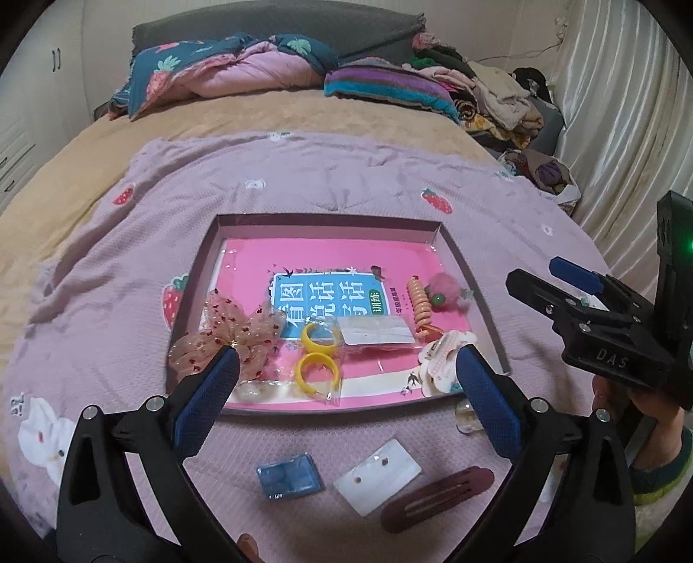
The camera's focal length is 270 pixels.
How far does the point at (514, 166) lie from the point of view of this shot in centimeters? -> 125.7
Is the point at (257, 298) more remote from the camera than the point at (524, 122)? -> No
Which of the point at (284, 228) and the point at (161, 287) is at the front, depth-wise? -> point at (161, 287)
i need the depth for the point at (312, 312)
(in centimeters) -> 26.7
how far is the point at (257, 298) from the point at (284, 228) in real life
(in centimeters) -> 10.3
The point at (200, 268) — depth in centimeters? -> 25.7
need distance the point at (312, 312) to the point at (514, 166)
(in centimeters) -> 158.4
